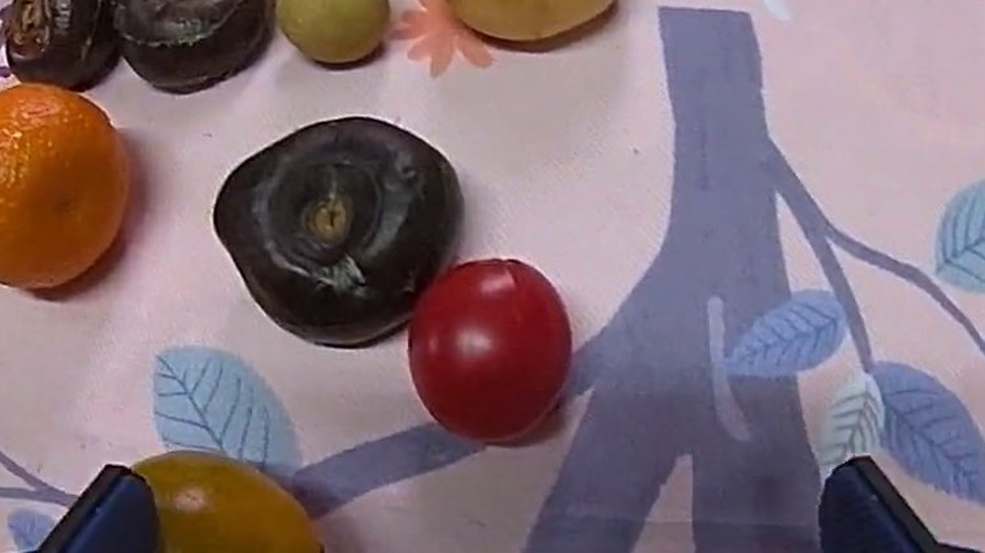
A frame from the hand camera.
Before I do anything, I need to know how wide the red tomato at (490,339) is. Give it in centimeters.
Approximately 2.9 centimeters.
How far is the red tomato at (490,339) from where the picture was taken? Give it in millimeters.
Approximately 136 millimeters.
